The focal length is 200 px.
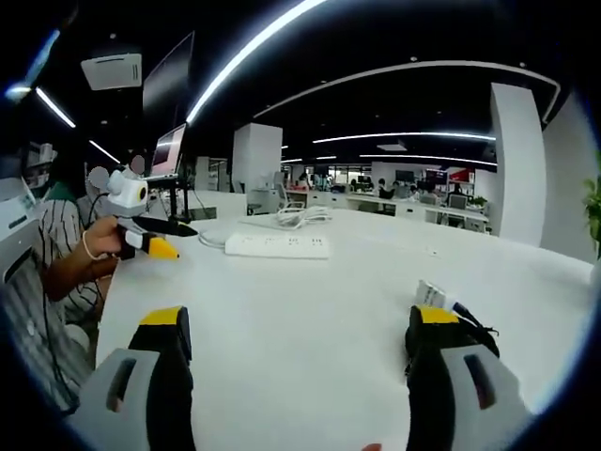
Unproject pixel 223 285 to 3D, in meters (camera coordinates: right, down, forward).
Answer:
(-0.105, 0.084, 0.254)

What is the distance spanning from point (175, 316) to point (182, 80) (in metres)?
3.897

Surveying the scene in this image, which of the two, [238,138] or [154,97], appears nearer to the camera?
[154,97]

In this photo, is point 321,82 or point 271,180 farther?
point 271,180

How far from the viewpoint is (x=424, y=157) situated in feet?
14.943

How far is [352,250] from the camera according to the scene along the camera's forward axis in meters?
0.429

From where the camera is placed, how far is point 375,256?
392 mm

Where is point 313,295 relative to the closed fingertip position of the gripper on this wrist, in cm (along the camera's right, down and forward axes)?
(0.6, 3.5, 11.4)

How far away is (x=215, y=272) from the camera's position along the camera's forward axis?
0.287 meters

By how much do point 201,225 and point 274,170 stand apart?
13.677 feet

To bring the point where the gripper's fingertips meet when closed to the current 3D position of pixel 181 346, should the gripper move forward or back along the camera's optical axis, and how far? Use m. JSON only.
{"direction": "back", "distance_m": 0.063}

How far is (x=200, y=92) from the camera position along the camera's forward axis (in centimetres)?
288.6

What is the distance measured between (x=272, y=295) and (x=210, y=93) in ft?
12.840

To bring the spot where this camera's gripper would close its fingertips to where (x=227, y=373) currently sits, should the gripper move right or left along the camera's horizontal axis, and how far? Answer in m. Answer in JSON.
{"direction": "left", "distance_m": 0.067}

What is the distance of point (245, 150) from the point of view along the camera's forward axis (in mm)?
4312

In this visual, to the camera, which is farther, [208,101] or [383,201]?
[208,101]

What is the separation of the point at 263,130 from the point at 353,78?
2637mm

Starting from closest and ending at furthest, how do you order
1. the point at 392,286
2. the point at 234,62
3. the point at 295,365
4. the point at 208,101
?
the point at 295,365
the point at 392,286
the point at 234,62
the point at 208,101

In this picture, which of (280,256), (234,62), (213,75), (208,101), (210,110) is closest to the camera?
(280,256)

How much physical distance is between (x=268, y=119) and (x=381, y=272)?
513.4 cm

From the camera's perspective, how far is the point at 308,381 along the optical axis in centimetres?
11.4

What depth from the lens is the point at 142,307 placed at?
0.548 feet

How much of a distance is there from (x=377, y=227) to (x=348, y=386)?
25.70 inches

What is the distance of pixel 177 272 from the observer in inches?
10.79

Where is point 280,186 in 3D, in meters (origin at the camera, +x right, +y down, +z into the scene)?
(-0.367, -0.734, 3.754)

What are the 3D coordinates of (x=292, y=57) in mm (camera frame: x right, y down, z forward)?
(-102, -2453, 2149)

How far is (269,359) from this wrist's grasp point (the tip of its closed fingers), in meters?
0.067
